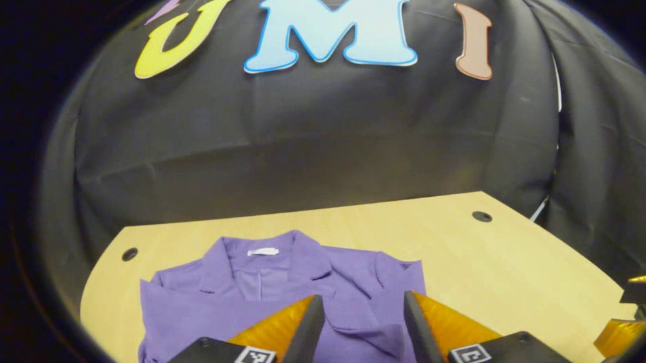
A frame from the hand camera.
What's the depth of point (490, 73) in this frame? about 15.1 inches
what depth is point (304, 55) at about 16.0 inches
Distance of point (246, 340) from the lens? about 2.8 inches
